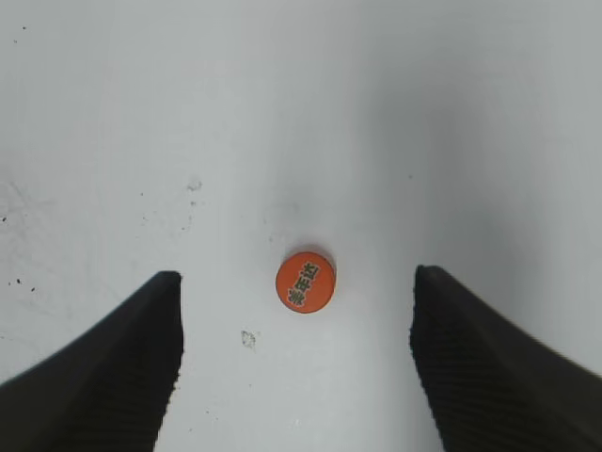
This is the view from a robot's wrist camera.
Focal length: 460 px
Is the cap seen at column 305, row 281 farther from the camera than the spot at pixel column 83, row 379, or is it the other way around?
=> the cap seen at column 305, row 281
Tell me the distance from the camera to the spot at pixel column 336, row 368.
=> 22.9 cm
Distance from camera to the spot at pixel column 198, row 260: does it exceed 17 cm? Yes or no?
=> yes
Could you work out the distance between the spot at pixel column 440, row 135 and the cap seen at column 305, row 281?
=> 9.7 cm
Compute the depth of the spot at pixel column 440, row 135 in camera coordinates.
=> 22.6 cm
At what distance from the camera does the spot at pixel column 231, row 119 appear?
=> 24.0 cm
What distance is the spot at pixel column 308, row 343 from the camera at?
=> 23.1 cm
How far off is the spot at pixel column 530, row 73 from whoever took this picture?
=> 22.1 cm
